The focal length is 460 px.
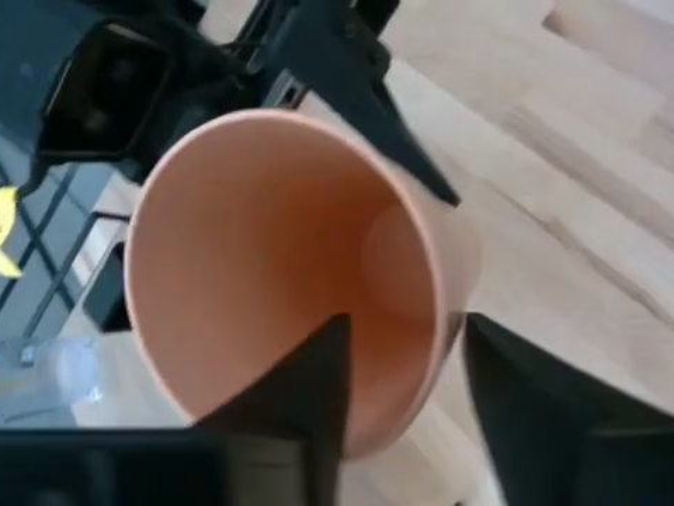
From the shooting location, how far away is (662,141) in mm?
345

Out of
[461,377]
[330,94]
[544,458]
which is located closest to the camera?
[544,458]

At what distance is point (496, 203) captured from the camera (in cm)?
41.4

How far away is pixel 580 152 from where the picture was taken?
0.378 m

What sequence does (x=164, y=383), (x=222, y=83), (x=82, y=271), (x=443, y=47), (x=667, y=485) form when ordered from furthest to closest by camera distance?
(x=82, y=271)
(x=443, y=47)
(x=222, y=83)
(x=164, y=383)
(x=667, y=485)

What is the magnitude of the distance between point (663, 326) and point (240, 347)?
1.130 feet

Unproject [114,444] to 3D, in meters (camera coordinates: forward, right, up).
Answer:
(0.036, -0.017, -0.015)

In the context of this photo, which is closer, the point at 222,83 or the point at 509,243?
the point at 222,83

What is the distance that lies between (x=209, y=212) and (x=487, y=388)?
0.273ft

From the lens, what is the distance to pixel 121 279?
0.180 metres

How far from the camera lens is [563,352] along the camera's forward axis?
1.213 ft

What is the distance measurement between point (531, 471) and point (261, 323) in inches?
3.69

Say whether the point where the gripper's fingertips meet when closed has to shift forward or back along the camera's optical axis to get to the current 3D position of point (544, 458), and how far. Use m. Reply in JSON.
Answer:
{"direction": "back", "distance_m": 0.042}

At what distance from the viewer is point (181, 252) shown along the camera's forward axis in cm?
12.3

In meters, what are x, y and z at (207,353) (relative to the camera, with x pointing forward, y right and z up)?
(0.123, -0.034, -0.027)

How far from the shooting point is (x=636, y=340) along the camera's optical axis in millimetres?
341

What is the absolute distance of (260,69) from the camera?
0.183 metres

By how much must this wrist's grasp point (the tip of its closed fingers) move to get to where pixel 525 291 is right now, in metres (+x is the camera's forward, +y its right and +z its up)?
(0.283, 0.150, -0.014)

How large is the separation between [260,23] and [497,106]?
32.9cm

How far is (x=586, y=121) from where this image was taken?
0.378 m

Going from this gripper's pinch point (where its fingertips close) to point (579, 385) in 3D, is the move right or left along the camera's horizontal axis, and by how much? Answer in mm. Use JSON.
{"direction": "right", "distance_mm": 20}

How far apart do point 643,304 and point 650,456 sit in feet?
1.194

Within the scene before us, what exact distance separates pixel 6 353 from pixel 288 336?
0.434 meters

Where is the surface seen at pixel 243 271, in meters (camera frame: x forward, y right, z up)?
(0.144, -0.029, -0.006)

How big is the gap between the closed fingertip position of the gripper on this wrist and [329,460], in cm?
4.0
